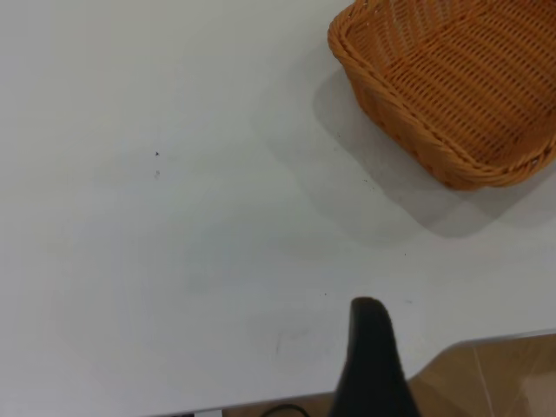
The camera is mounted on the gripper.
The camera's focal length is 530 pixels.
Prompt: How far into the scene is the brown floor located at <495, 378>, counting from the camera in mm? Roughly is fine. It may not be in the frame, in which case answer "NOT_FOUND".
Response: Somewhere near 1235 mm.

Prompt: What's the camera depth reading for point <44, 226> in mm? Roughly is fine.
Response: I'd estimate 466 mm.

